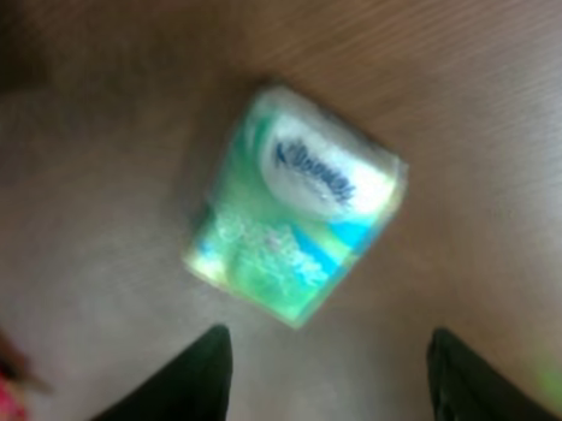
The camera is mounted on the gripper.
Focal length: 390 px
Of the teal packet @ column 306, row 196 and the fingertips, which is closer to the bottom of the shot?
The fingertips.
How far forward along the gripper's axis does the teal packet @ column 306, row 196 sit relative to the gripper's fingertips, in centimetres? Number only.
5.1
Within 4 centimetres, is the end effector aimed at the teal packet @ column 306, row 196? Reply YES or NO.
YES.
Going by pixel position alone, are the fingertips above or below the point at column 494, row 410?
Above.
